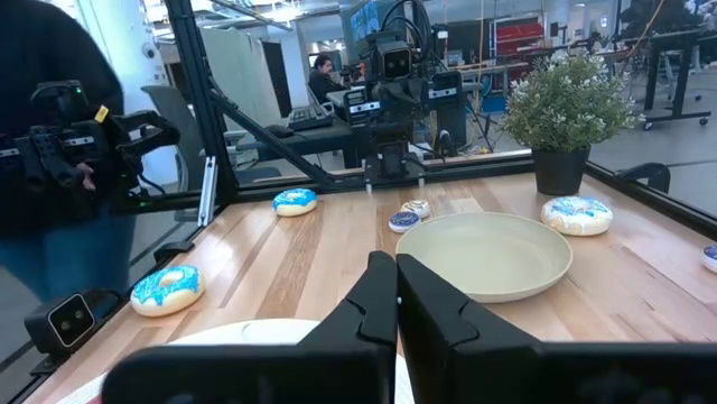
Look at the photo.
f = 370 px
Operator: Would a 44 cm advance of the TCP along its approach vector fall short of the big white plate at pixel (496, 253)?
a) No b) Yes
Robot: a
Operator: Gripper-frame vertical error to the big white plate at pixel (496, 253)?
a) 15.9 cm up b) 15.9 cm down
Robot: b
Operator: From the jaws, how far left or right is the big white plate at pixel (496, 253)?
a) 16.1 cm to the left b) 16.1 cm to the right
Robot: b
